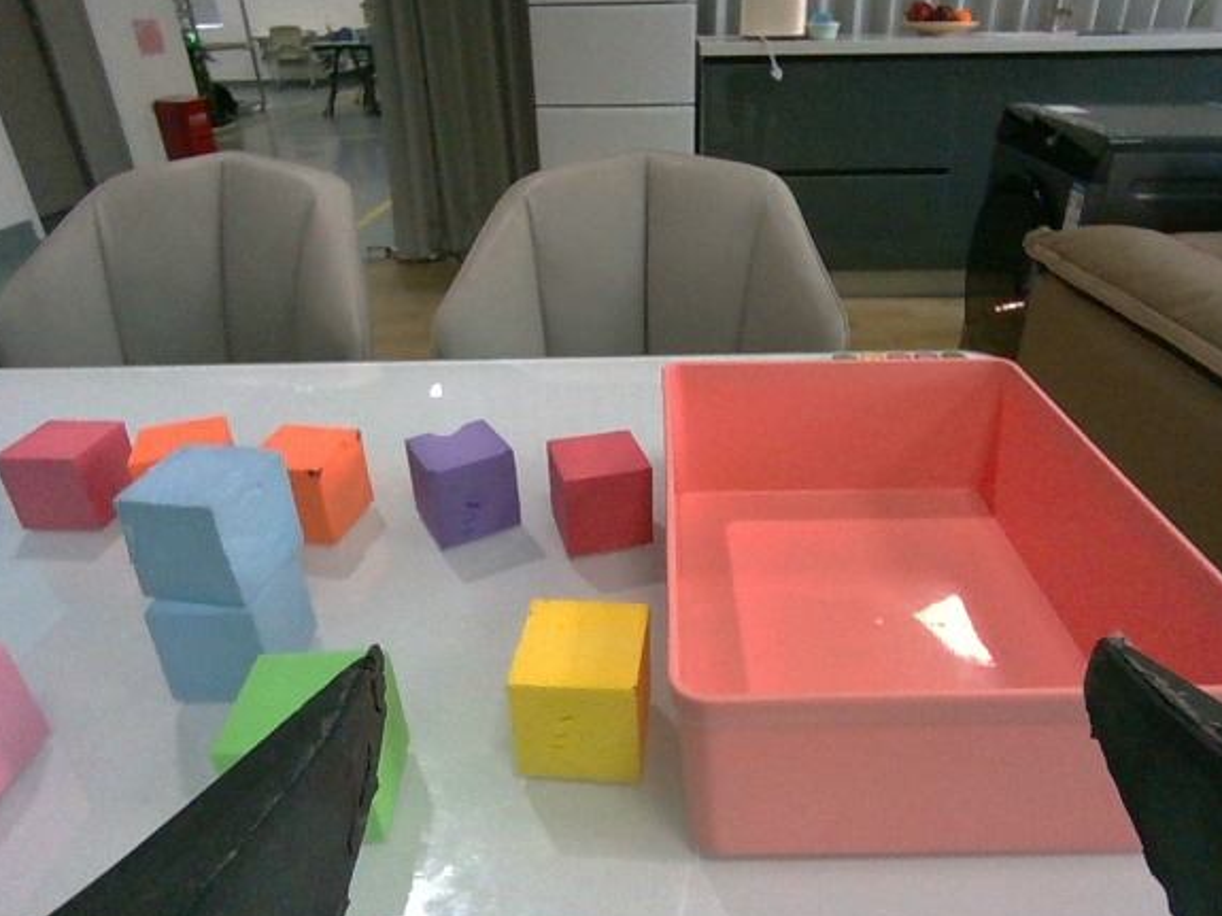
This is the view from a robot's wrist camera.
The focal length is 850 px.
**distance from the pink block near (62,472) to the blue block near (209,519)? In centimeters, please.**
Roughly 27.7 cm in a straight line.

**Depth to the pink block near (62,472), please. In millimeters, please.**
About 589 mm.

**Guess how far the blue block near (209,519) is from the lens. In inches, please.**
15.7 in.

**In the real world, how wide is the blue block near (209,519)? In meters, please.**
I'd estimate 0.085 m.

